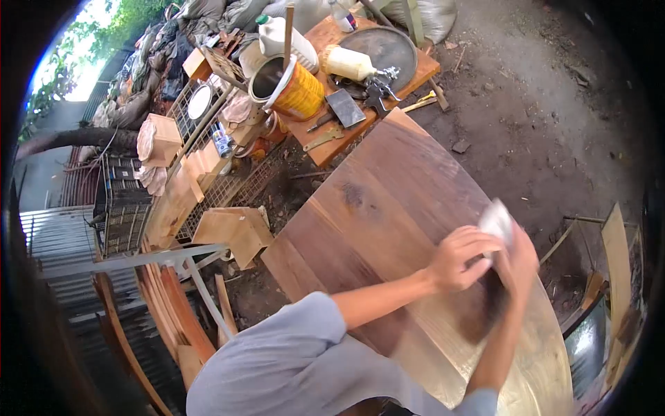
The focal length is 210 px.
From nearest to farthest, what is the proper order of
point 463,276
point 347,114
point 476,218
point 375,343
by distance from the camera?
point 463,276
point 476,218
point 375,343
point 347,114

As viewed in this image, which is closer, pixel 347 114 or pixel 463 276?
pixel 463 276

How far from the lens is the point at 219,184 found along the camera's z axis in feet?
4.814

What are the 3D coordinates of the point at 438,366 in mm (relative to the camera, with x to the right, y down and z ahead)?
(265, 378, 398)

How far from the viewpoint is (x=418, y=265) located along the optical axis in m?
0.417

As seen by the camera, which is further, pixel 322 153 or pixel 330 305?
pixel 322 153

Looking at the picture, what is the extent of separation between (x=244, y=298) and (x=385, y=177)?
199.2cm

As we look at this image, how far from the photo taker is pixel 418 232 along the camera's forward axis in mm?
414

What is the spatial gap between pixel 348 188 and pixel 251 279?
1.709 metres

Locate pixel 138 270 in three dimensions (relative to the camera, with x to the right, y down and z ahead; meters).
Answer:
(-2.382, 0.641, 1.691)

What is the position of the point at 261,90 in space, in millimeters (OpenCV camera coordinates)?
(-302, -522, 721)

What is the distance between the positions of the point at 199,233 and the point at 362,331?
1564 mm

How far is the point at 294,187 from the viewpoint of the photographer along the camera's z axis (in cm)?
161.6

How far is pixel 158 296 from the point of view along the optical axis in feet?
5.240

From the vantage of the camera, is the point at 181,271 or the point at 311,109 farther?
the point at 181,271

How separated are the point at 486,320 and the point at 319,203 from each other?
485mm

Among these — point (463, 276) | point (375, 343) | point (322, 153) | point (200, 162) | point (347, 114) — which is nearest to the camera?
point (463, 276)

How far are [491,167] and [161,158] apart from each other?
1783mm

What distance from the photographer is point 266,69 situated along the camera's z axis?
0.674 metres

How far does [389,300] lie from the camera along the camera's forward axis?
0.337 metres

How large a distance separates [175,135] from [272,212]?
1.093 meters

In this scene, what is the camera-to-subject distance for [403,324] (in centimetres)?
43.6

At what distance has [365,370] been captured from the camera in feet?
0.904
